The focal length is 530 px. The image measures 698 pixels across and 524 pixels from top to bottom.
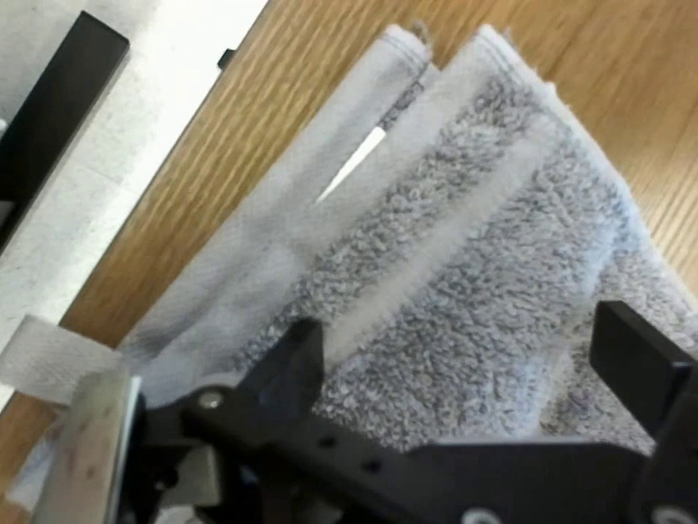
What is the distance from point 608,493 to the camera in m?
0.083

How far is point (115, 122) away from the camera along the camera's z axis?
31.25 inches

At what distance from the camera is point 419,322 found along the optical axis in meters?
0.154

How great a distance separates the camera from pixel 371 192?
0.149 metres

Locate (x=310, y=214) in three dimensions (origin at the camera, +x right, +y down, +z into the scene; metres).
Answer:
(-0.010, -0.013, 0.147)

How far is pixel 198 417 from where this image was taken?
10.3 cm

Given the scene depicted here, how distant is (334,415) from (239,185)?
7.5 cm

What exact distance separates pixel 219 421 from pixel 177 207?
0.064 metres

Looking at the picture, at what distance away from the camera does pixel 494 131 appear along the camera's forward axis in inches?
6.09

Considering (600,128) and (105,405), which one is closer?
(105,405)

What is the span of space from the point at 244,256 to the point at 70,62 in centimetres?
70.7

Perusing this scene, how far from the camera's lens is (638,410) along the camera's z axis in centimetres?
13.4

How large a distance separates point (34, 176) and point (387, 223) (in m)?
0.706

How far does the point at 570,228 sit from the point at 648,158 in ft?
0.150

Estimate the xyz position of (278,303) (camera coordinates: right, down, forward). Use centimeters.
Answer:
(-1.9, 1.1, 14.7)

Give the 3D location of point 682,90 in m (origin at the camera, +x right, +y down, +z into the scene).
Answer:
(0.114, -0.058, 0.179)

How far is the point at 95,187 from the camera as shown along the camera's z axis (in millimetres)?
801

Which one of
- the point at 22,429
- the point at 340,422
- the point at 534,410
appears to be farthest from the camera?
the point at 534,410

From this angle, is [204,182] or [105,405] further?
[204,182]

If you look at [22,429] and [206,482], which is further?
[22,429]

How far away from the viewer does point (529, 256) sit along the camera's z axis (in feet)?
0.521

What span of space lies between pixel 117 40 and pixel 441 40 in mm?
699

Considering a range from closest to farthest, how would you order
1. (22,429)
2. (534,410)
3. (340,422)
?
1. (340,422)
2. (22,429)
3. (534,410)
